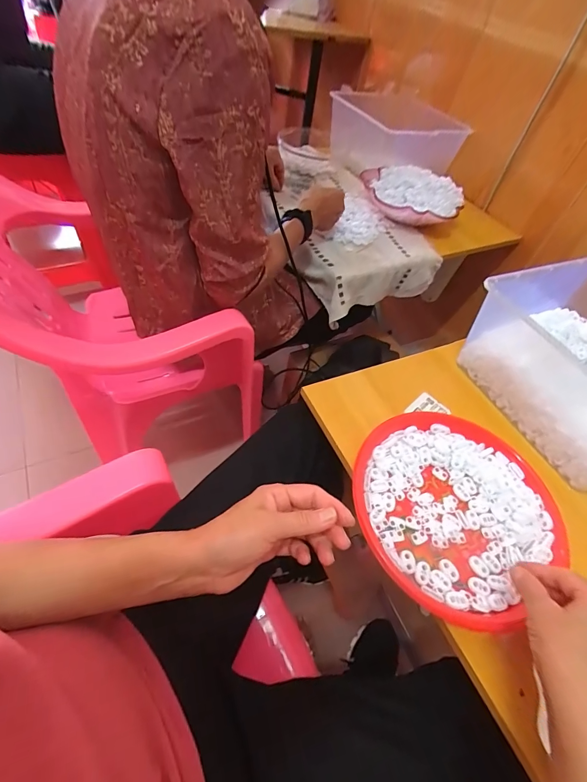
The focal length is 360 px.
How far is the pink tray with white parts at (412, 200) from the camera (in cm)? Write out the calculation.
Opposite edges: (367, 195), (464, 195)
True size: about 22.6 cm
Size in the image = 464 - 367 = 97 px
Distance = focal length * true size / size in the image = 360 * 22.6 / 97 = 83.9 cm
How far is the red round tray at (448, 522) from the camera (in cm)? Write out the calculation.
Opposite edges: (388, 419), (569, 567)
True size: about 27.2 cm
Size in the image = sqrt((569 - 388)^2 + (567 - 419)^2) = 234 px
Distance = focal length * true size / size in the image = 360 * 27.2 / 234 = 41.8 cm
